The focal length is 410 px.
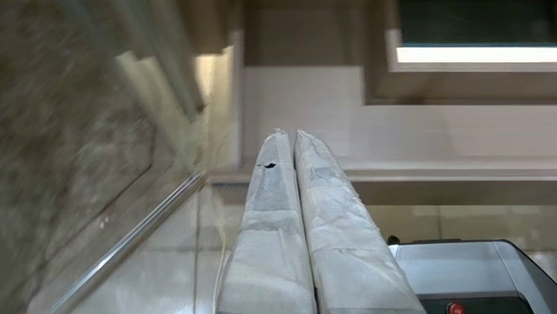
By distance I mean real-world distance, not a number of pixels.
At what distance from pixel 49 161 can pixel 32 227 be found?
0.143 m

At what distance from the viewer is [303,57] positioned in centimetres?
76.3

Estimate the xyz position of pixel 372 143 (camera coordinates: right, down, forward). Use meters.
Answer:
(0.162, -0.023, 0.733)

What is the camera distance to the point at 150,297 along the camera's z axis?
818 millimetres

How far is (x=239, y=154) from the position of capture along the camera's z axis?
59.5 cm

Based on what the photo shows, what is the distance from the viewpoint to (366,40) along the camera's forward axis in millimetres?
773

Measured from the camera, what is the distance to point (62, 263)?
2.660 ft

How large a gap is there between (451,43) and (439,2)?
0.309 ft

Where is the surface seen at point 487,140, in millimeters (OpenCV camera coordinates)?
(367, -29, 750)

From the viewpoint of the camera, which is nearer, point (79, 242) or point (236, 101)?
point (236, 101)

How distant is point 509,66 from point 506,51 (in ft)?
0.511

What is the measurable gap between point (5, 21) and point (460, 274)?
1.071 meters

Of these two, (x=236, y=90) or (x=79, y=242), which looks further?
(x=79, y=242)

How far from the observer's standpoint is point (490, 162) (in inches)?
28.32

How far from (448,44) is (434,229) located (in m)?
0.409

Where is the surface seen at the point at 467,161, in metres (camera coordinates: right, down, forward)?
(0.317, 0.008, 0.716)

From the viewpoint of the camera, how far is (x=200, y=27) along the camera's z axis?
0.714m

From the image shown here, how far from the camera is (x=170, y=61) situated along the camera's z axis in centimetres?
66.8

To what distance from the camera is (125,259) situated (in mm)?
850

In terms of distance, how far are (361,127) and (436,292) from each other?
11.81 inches
